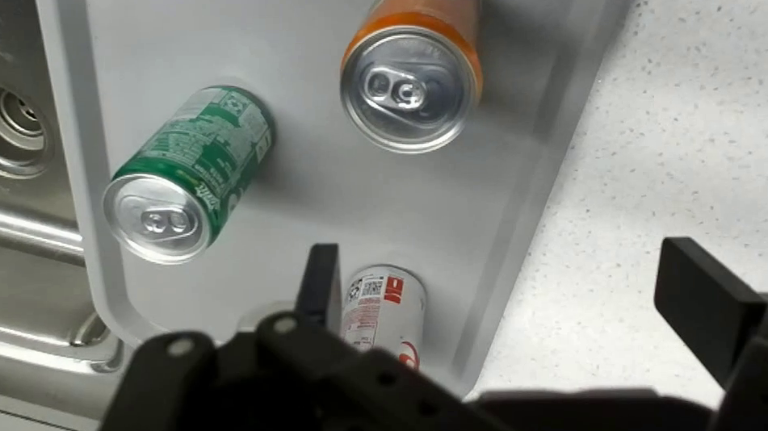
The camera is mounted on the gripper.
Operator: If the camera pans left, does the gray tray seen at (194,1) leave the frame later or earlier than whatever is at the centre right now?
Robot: Later
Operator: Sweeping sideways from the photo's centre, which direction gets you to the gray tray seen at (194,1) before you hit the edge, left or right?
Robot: Left
